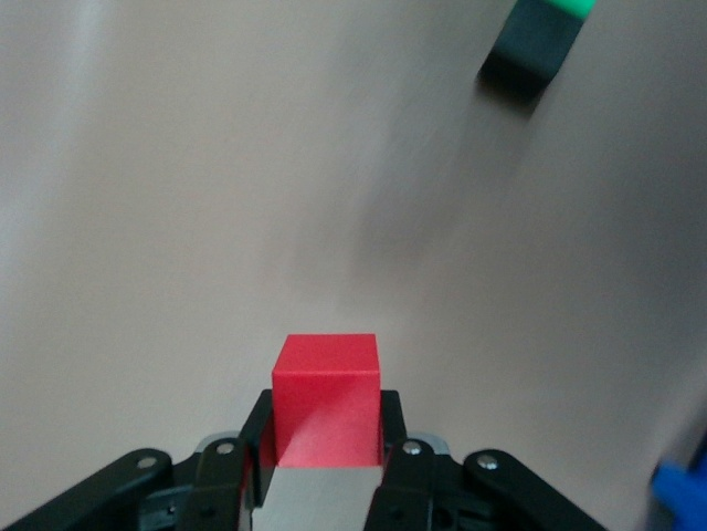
Question: What's the z-distance of the black cube located at <531, 50> from the camera? Answer in a sentence.
Answer: The range from the camera to the black cube located at <531, 50> is 8.8 inches.

Question: What's the z-distance of the red cube located at <328, 398> from the camera? Answer in a sentence.
Answer: The range from the camera to the red cube located at <328, 398> is 5.3 inches.

Question: Please determine how far apart the black cube located at <531, 50> and the red cube located at <328, 398> are. Answer in a sentence.
Answer: The red cube located at <328, 398> lies at a distance from the black cube located at <531, 50> of about 8.1 inches.

Question: More than 3.2 inches wide: is that true of the red cube located at <328, 398>? True or false?
Answer: false

